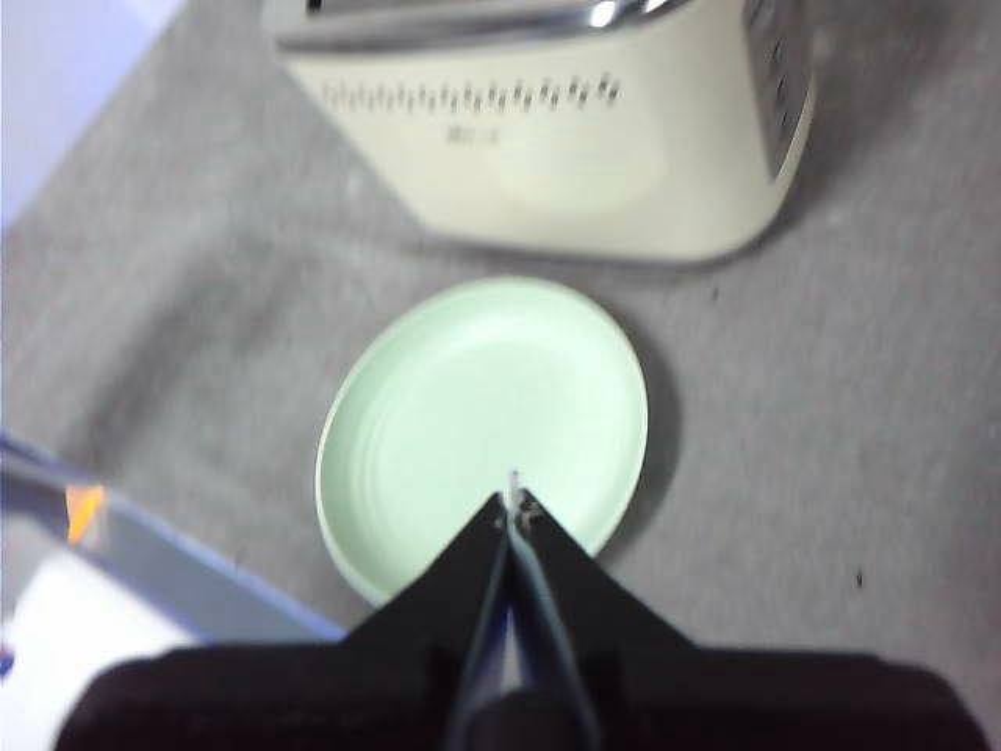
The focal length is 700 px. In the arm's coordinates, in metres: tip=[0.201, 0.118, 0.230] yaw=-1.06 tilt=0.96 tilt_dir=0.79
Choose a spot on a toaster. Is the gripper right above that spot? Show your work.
Toaster: at (620, 129)
Spot straight below the gripper: (690, 676)
Error right in the image ~ 0.013 m (measured in the arm's xy plane; from this camera angle, the point appears left of the landing spot)
Error up in the image ~ 0.203 m
Image right, in the arm's axes = (cos(yaw), sin(yaw)) = (cos(-1.06), sin(-1.06)) = (0.489, -0.872)
Image up, in the arm's axes = (-sin(yaw), cos(yaw)) = (0.872, 0.489)
Move = error right * image right + error up * image up = 0.013 * (0.489, -0.872) + 0.203 * (0.872, 0.489) = (0.183, 0.088) m
New position = tip + move = (0.201, 0.118) + (0.183, 0.088) = (0.384, 0.206) m
Length of the move = sqrt(0.183**2 + 0.088**2) = 0.203 m
Lined up (within 0.02 m)? 0.203 >= 0.02, so no
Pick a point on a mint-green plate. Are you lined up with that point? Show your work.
Mint-green plate: at (505, 374)
Spot straight below the gripper: (690, 676)
Error right in the image ~ -0.086 m
Error up in the image ~ 0.166 m
Image right, in the arm's axes = (cos(yaw), sin(yaw)) = (cos(-1.06), sin(-1.06)) = (0.489, -0.872)
Image up, in the arm's axes = (-sin(yaw), cos(yaw)) = (0.872, 0.489)
Move = error right * image right + error up * image up = -0.086 * (0.489, -0.872) + 0.166 * (0.872, 0.489) = (0.103, 0.156) m
New position = tip + move = (0.201, 0.118) + (0.103, 0.156) = (0.304, 0.274) m
Length of the move = sqrt(0.103**2 + 0.156**2) = 0.187 m
Lined up (within 0.02 m)? 0.187 >= 0.02, so no
